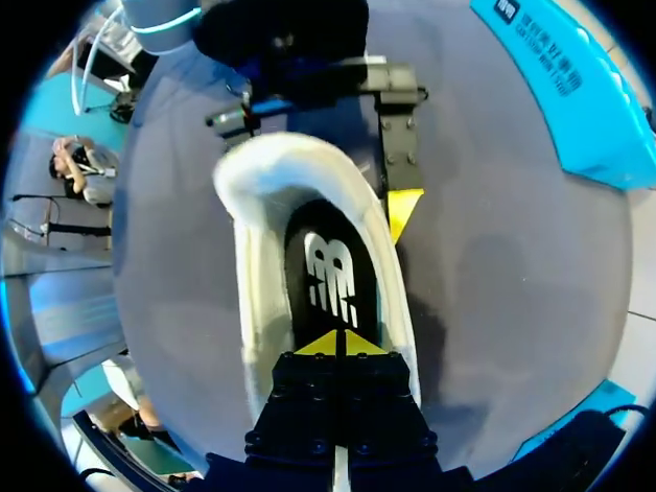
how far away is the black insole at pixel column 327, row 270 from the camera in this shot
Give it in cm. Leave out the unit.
12
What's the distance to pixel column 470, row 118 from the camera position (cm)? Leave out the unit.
15
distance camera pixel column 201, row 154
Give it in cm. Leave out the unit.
20
